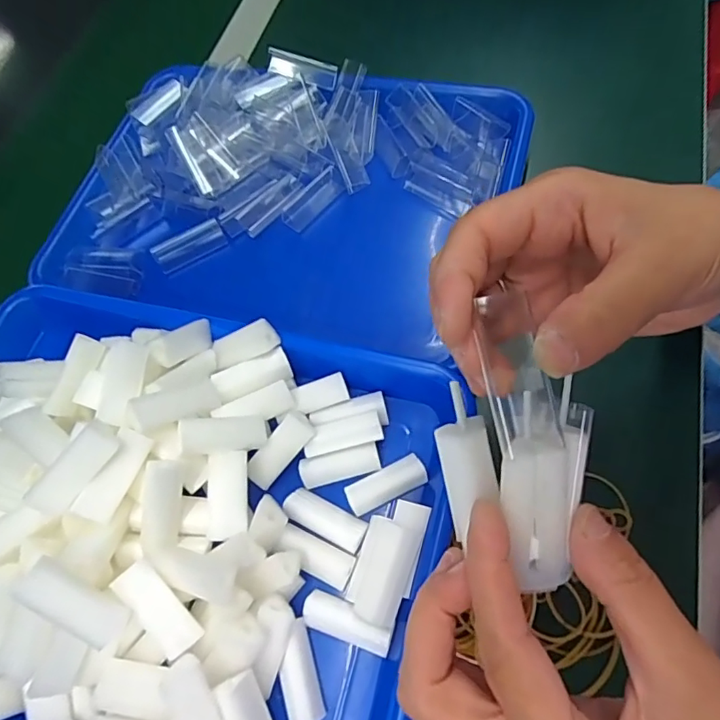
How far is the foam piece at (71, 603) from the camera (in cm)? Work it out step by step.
Opposite edges: (24, 574), (122, 632)
True size: about 4.9 cm
Size in pixels = sqrt((122 - 24)^2 + (632 - 574)^2) = 114 px
Focal length: about 510 px
Distance from the camera = focal length * true size / size in pixels = 510 * 4.9 / 114 = 21.9 cm
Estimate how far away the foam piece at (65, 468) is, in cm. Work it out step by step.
Opposite edges: (110, 426), (39, 511)
True size: about 5.2 cm
Size in pixels = sqrt((110 - 39)^2 + (511 - 426)^2) = 111 px
Distance from the camera = focal length * true size / size in pixels = 510 * 5.2 / 111 = 23.9 cm
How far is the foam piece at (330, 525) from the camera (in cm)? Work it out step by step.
Opposite edges: (286, 498), (362, 541)
True size: about 4.8 cm
Size in pixels = sqrt((362 - 286)^2 + (541 - 498)^2) = 87 px
Distance from the camera = focal length * true size / size in pixels = 510 * 4.8 / 87 = 28.1 cm
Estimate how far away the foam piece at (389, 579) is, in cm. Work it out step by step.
Opposite edges: (396, 523), (365, 622)
True size: about 5.3 cm
Size in pixels = sqrt((396 - 365)^2 + (622 - 523)^2) = 104 px
Distance from the camera = focal length * true size / size in pixels = 510 * 5.3 / 104 = 26.0 cm
